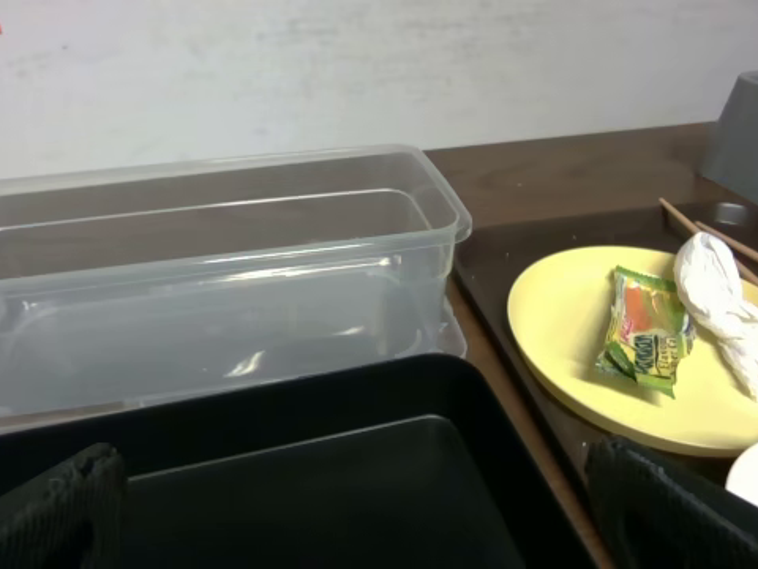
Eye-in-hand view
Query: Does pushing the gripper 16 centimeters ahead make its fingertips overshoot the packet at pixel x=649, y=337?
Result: Nope.
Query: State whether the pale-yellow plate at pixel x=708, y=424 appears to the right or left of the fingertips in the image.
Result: Right.
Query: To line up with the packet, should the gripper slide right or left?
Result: Right.
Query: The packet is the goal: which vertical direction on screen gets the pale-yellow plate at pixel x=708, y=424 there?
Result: Up.
